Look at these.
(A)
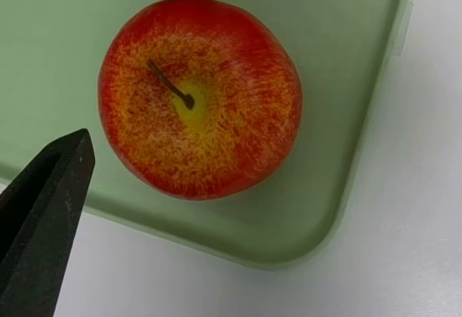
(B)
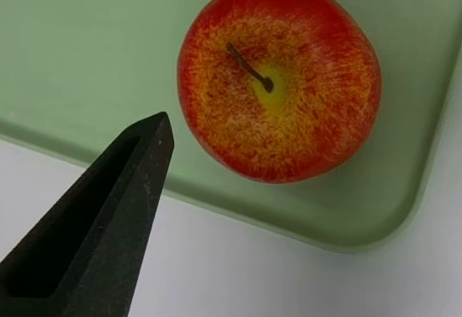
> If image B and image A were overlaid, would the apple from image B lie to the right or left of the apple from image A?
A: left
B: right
B
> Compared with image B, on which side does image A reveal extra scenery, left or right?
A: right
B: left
A
